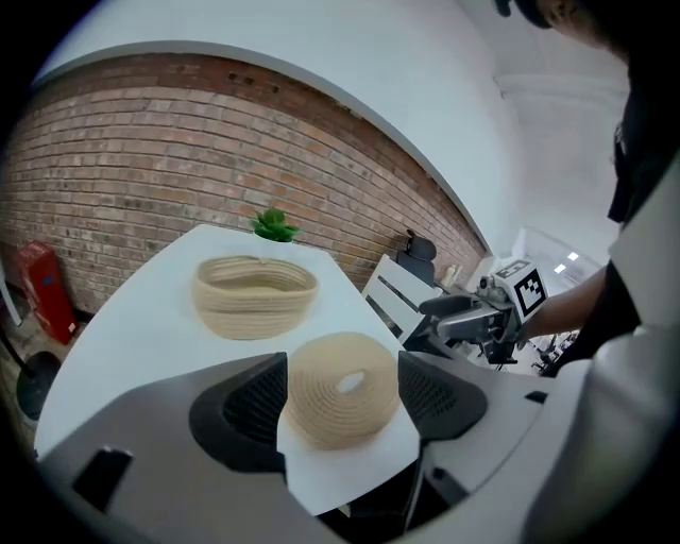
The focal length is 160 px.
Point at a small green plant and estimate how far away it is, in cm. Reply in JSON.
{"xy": [273, 224], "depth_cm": 36.9}
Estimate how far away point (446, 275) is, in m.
1.371
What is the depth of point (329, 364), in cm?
23.3
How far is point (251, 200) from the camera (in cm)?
59.4
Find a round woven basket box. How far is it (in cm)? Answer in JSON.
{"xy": [256, 295], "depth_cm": 19.8}
